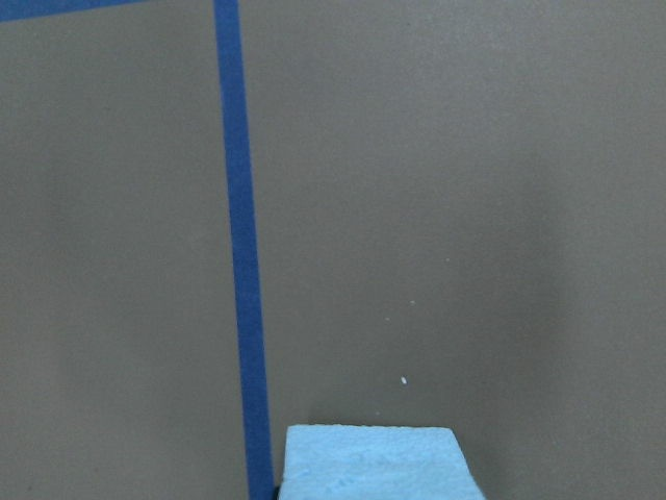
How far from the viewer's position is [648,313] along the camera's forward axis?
0.575 ft

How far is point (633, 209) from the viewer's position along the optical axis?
0.178m

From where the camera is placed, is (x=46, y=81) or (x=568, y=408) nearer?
(x=568, y=408)

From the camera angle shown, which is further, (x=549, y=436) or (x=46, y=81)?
(x=46, y=81)

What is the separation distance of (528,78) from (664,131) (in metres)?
0.054

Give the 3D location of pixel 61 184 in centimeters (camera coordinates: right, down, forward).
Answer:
(-11.1, -2.6, 19.6)

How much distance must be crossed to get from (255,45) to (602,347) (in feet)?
0.577

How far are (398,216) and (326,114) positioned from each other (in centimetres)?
4.9

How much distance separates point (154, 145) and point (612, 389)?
19.8cm

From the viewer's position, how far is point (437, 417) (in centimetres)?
17.9

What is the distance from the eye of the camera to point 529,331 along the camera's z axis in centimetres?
17.8

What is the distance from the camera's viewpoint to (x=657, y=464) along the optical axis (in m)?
0.172

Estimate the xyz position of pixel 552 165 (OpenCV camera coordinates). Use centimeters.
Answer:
(8.2, -3.1, 18.1)

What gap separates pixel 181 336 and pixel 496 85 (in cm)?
15.6

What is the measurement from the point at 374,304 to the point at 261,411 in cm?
6.0

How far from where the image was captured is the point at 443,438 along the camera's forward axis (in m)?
0.169

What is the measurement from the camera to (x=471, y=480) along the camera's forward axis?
0.141 m

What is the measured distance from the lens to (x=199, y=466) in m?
0.186

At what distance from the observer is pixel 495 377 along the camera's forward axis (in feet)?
0.585

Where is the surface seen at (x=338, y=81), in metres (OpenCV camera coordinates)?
(0.002, -0.065, 0.189)
